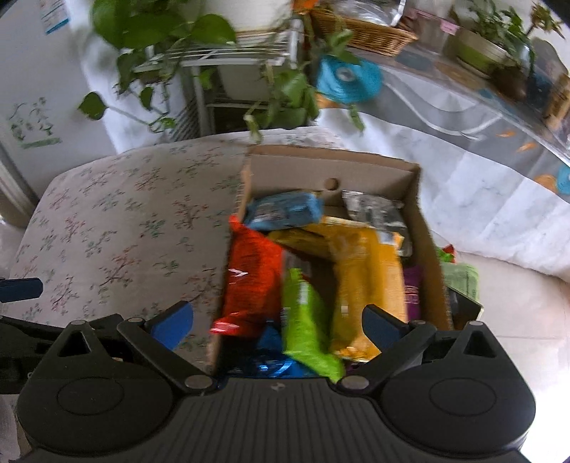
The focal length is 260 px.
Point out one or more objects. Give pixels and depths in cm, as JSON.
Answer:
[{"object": "yellow pack", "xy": [367, 285], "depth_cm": 18.4}, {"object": "green pack", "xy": [306, 328], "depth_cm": 17.0}, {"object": "silver pack", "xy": [374, 208], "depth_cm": 27.1}, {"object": "box", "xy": [331, 167], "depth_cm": 26.5}, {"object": "red pack", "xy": [253, 281], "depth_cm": 19.0}, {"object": "blue pack", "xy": [285, 210], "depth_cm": 24.7}]

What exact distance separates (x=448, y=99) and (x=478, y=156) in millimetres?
138

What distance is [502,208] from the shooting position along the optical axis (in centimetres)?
44.6

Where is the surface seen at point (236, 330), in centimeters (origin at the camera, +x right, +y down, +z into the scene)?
(-2.8, 6.1, 17.8)

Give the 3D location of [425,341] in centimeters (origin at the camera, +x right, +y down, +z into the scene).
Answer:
(4.8, 3.1, 7.1)

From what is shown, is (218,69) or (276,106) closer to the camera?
(276,106)

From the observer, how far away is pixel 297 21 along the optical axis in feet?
0.939

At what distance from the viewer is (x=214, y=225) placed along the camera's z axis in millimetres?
311

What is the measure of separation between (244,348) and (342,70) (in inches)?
15.57

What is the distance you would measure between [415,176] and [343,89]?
8.34 inches

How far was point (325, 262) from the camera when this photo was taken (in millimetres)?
255

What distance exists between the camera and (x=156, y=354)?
0.066 metres

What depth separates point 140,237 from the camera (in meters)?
0.301

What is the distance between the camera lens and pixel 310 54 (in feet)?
1.090

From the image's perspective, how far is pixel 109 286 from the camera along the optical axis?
0.856 feet

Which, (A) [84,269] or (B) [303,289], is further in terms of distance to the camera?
(A) [84,269]

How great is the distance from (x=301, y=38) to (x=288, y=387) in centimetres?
42.0

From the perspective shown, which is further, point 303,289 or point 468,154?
point 468,154
